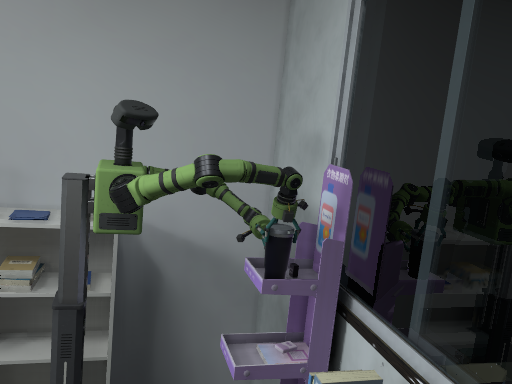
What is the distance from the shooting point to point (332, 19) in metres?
1.960

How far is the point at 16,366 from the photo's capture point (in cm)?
243.1

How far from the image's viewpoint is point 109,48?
2.291 m

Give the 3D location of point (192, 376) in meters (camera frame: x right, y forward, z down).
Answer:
(-0.364, 2.725, 1.059)

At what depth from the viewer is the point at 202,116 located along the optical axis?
8.101 ft

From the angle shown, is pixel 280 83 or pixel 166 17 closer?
pixel 166 17

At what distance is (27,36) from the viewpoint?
219.0cm

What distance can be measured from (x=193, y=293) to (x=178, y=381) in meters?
0.531

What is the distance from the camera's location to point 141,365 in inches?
103.56

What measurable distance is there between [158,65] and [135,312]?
130.8 centimetres

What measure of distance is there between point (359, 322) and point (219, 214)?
3.829 ft

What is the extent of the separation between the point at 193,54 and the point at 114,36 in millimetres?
387

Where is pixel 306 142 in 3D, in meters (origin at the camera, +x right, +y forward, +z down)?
(0.230, 2.163, -0.226)

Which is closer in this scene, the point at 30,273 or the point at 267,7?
the point at 30,273

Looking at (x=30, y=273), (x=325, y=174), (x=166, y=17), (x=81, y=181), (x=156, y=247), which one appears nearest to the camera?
(x=81, y=181)

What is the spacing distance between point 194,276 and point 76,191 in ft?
3.667

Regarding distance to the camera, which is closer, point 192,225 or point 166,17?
point 166,17

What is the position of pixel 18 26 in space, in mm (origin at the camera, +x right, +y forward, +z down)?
(-1087, 2173, -757)

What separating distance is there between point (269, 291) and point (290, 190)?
0.348 m

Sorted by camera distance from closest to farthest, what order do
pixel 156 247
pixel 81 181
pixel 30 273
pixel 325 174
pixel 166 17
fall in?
pixel 81 181 < pixel 325 174 < pixel 30 273 < pixel 166 17 < pixel 156 247

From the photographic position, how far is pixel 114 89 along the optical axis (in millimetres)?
2331

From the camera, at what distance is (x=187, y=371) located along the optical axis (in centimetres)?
271.1

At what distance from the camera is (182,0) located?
234.0cm
